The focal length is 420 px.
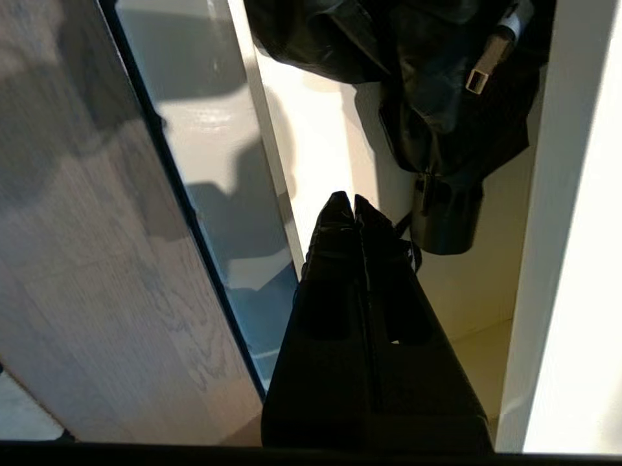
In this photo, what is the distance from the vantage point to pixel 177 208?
0.539 metres

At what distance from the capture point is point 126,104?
0.467 meters

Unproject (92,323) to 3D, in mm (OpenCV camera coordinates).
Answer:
(-303, 125, 576)

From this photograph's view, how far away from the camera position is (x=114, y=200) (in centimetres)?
50.9

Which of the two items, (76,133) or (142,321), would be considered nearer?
(76,133)

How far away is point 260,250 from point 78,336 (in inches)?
10.95

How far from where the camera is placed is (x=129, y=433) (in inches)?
27.48

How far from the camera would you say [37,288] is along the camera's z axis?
1.720ft

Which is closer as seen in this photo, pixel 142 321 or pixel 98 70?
pixel 98 70

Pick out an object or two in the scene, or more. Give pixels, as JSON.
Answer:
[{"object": "metal buckle", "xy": [476, 81]}]

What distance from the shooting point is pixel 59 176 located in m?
0.477

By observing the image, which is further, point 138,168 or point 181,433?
point 181,433

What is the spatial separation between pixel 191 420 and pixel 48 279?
14.32 inches

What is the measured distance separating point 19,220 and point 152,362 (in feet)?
0.931

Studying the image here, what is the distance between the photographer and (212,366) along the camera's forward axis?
2.255 feet

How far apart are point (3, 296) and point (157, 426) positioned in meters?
0.342

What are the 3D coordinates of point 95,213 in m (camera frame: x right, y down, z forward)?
(-0.263, -0.023, 0.509)

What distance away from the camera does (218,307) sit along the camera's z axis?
24.99 inches
